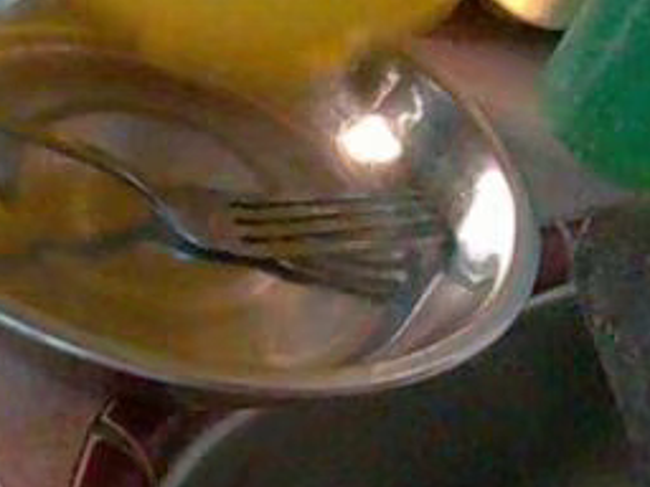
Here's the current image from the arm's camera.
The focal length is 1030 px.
Q1. Between the surface at (64,407) and the surface at (44,6), what's closest to the camera?
A1. the surface at (64,407)

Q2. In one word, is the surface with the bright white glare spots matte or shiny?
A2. Shiny

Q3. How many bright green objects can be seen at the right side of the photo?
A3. There is one bright green object.

Q4. From the camera, how far is the surface at (105,74)?
A4. approximately 25.2cm

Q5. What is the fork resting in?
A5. A metal dish

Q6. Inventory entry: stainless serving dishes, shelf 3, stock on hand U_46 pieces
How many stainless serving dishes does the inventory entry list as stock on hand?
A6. The entry lists U_46 pieces in stock.

